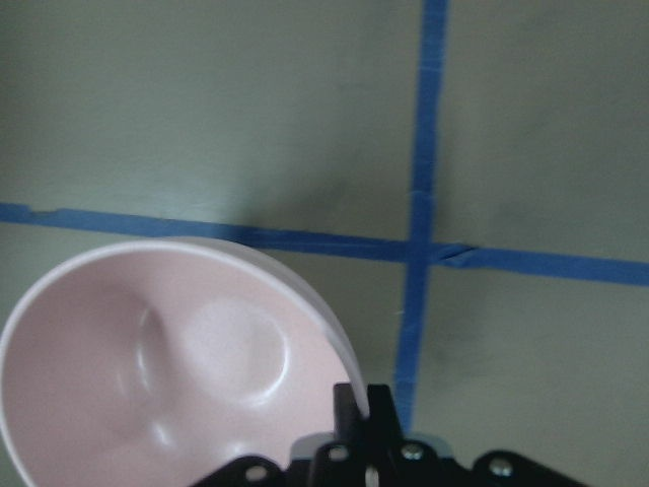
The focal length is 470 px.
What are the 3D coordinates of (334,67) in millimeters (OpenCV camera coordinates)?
(3, -73, 195)

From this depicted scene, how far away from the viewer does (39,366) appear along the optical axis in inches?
6.18

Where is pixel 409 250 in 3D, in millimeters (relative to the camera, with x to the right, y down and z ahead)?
(36, 2, 205)

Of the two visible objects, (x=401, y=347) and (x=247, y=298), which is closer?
(x=247, y=298)

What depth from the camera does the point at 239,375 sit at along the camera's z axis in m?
0.201

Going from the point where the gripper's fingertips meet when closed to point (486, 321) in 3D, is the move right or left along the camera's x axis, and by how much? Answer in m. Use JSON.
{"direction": "right", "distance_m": 0.058}

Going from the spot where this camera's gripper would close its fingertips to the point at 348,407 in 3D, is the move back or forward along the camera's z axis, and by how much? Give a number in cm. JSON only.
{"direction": "back", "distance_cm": 1.9}

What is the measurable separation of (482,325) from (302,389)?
3.25 inches

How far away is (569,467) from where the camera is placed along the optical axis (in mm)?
212

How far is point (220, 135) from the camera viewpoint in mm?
208

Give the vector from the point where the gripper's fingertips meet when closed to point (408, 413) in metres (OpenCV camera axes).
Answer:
(0.026, 0.021, 0.060)

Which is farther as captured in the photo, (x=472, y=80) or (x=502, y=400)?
(x=502, y=400)

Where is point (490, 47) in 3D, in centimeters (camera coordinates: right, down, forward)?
(6.4, -7.7, 18.4)

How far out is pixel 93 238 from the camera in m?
0.228

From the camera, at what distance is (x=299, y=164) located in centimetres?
20.5

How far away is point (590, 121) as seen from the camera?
0.601 ft

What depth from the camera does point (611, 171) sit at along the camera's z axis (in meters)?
0.186

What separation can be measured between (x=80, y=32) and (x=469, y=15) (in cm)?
16.7

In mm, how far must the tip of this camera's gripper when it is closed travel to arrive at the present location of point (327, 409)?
29

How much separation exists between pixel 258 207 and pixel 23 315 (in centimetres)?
10.0

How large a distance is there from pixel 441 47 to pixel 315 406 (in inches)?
5.99

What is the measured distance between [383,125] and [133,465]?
168mm

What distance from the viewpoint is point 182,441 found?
194 mm

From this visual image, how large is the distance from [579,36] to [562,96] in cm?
2.3
